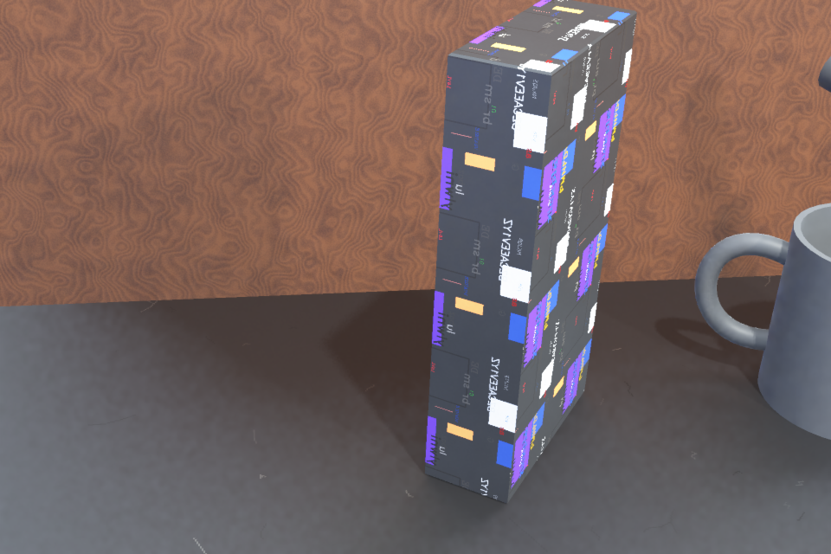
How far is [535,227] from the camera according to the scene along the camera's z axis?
0.37 m

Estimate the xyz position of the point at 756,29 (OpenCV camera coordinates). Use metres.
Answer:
(0.199, -0.144, 0.633)

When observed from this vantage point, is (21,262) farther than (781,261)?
Yes

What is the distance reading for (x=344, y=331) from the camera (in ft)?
1.75

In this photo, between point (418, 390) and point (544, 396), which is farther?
point (418, 390)

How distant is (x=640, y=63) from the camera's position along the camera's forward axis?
632mm

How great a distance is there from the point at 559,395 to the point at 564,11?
0.16 meters

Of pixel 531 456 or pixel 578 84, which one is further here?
pixel 531 456

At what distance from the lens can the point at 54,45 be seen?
577 mm

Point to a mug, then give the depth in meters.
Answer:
(794, 318), 0.468 meters

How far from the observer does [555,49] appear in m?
0.36

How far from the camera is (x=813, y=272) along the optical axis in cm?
45.2

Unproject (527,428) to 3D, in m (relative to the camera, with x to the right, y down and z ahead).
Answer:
(0.044, 0.059, 0.424)

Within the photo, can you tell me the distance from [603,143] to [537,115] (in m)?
0.07

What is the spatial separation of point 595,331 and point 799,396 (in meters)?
0.11

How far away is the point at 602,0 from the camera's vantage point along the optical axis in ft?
2.00

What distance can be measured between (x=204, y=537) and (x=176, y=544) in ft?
0.04

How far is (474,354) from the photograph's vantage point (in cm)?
40.2
